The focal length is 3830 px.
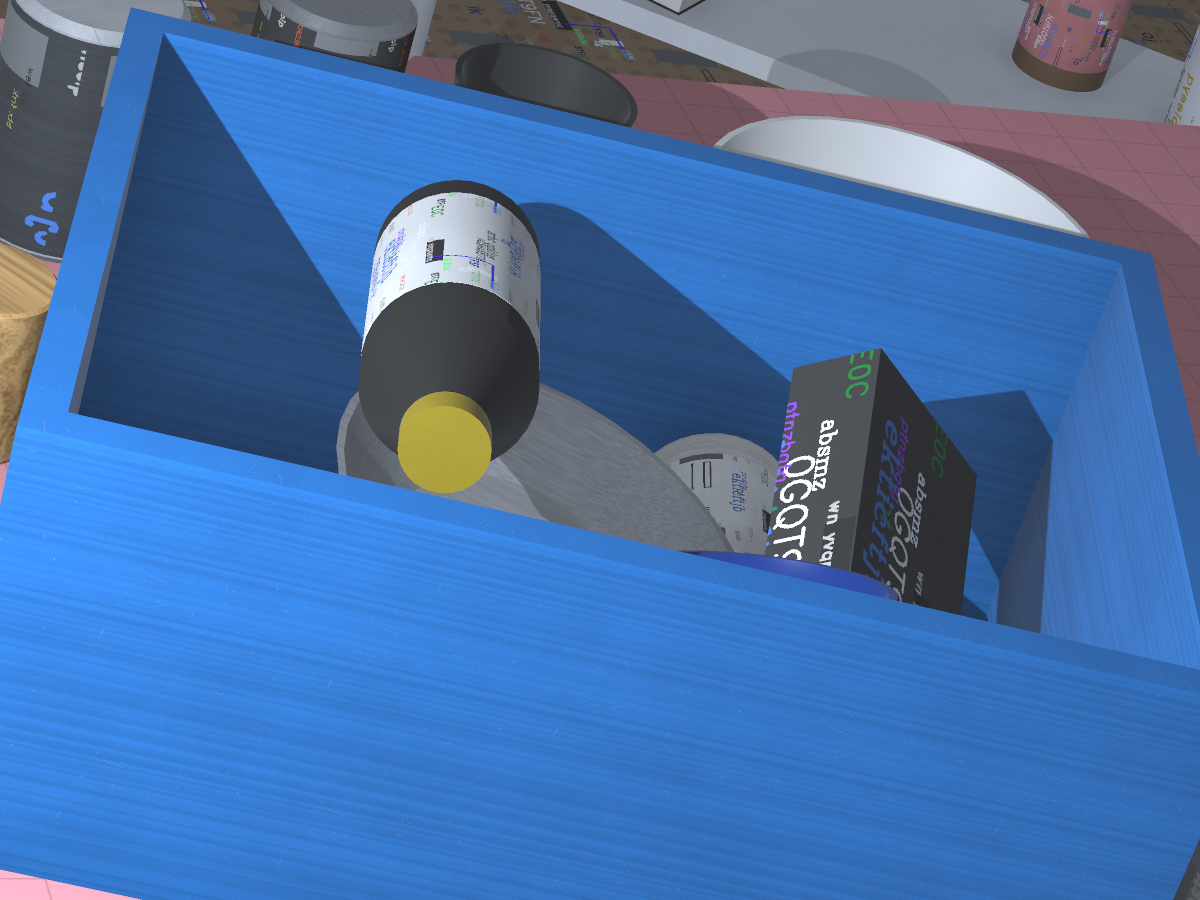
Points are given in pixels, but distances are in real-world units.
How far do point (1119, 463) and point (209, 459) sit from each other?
0.377 metres

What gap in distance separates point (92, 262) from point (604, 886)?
0.872ft

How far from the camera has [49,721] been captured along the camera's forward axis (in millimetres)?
1226

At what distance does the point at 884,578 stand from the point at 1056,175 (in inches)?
23.59

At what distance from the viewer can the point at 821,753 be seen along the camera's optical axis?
1.229m

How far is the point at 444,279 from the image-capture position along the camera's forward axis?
128.4 centimetres

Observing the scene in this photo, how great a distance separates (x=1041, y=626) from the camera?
145.3cm

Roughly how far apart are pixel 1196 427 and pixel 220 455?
670 mm

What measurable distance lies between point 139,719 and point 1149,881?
33.3cm

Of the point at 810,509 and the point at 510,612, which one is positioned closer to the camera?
the point at 510,612

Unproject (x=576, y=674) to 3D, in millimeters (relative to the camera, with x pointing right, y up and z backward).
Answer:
(-7, -71, -1214)

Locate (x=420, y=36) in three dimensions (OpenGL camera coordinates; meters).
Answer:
(-0.139, 0.321, -2.975)

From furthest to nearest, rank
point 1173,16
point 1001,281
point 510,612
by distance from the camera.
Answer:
point 1173,16, point 1001,281, point 510,612

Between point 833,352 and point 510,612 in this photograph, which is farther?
point 833,352

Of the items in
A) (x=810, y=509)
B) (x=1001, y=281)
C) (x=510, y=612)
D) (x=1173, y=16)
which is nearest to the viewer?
(x=510, y=612)

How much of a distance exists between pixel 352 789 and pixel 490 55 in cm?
53.7

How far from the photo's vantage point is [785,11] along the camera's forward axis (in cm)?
269.1

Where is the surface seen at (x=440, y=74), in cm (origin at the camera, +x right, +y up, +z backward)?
(-7.6, 18.0, -183.1)

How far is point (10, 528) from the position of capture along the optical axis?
118.8 cm

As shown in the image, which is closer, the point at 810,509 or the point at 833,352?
the point at 810,509

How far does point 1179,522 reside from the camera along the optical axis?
130.4cm

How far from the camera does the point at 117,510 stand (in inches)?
46.61

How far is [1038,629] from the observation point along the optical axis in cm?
145.7
